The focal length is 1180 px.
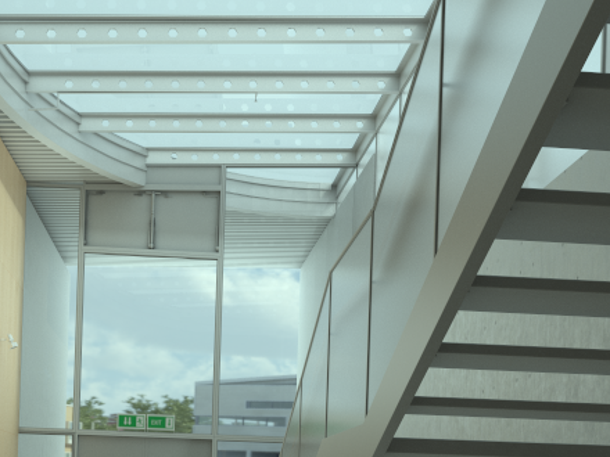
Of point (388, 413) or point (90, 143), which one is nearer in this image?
point (388, 413)

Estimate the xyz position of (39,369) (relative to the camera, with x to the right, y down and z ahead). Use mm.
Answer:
(-3784, 1987, 16729)

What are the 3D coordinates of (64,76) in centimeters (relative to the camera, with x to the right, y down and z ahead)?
(-275, -166, 1415)

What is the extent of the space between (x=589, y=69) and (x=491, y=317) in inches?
93.2

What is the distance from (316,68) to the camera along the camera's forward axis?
14.3 metres

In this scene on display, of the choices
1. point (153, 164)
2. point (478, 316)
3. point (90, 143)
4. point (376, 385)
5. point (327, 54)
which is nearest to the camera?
point (376, 385)

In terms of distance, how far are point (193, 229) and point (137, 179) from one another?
3.41ft

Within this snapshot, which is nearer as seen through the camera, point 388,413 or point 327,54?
point 388,413

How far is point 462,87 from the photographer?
13.0 ft

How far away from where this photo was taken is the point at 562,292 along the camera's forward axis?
12.9ft

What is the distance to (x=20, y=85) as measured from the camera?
545 inches

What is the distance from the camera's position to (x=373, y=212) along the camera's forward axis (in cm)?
565

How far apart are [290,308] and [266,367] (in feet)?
3.07

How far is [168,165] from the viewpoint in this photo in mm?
17542

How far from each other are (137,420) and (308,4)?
22.6 ft

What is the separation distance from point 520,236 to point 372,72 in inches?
423

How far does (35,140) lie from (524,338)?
8570 millimetres

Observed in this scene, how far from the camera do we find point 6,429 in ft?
50.2

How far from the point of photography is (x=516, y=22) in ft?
11.1

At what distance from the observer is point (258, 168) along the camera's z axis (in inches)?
697

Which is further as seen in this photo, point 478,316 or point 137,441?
point 137,441

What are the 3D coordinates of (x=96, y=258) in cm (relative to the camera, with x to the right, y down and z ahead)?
(-299, 45, 1716)

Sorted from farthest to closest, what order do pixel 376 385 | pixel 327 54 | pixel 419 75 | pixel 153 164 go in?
1. pixel 153 164
2. pixel 327 54
3. pixel 376 385
4. pixel 419 75
